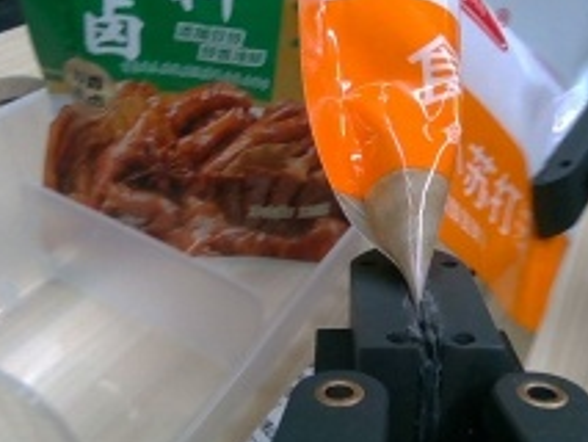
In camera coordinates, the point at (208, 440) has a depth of 24 cm.
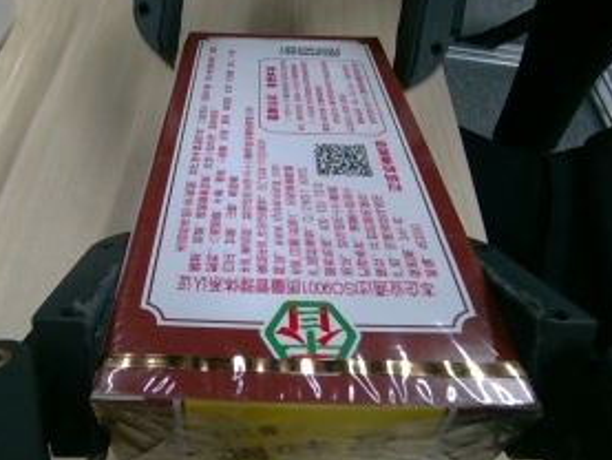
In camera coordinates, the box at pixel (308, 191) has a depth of 9 cm.
